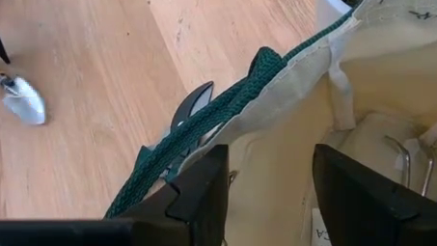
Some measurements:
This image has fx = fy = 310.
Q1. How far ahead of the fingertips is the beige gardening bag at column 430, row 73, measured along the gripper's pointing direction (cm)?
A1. 4.4 centimeters

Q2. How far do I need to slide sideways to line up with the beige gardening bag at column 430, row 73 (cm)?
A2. 7.8 centimeters right

